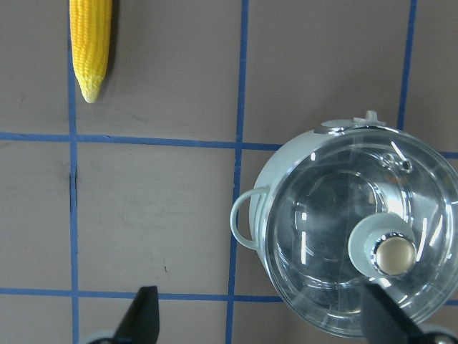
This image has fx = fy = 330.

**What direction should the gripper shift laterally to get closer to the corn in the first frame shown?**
left

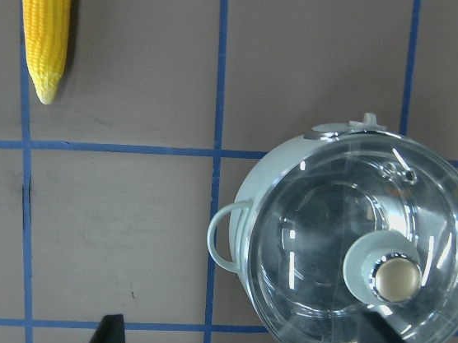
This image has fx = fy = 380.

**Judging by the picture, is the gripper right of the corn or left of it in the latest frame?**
right

